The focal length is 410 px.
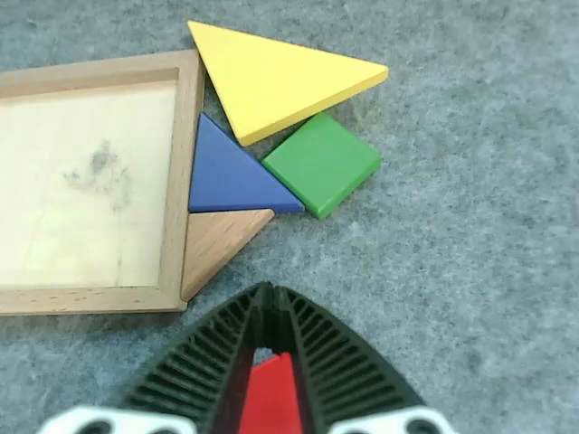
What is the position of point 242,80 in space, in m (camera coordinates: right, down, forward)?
(-0.024, -0.059, 0.174)

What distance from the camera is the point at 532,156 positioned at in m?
0.163

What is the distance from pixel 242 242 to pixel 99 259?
6.2 centimetres

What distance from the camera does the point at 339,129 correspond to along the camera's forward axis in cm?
16.7

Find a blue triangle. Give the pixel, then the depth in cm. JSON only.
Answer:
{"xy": [224, 172], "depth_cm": 16.8}

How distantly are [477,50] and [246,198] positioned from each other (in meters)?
0.123

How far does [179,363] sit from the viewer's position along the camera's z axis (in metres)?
0.091

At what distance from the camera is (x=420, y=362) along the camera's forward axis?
0.142 m

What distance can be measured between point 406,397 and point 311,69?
13.3 centimetres

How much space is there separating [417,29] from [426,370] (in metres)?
0.149

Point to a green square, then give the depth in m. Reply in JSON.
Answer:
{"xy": [322, 162], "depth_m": 0.163}

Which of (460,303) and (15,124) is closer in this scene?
(460,303)

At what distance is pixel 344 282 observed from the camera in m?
0.155

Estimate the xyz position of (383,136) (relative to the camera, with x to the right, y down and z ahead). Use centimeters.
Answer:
(3.5, -3.4, 17.4)

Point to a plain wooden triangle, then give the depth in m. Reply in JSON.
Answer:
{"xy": [214, 245], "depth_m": 0.158}

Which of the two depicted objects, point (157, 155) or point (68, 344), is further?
point (157, 155)

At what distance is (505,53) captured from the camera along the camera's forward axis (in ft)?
0.592

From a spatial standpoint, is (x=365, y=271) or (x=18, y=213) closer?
(x=365, y=271)

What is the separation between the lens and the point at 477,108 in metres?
0.173

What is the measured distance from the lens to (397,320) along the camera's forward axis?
0.485 ft

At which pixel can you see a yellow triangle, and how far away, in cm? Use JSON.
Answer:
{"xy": [277, 80], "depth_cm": 17.1}
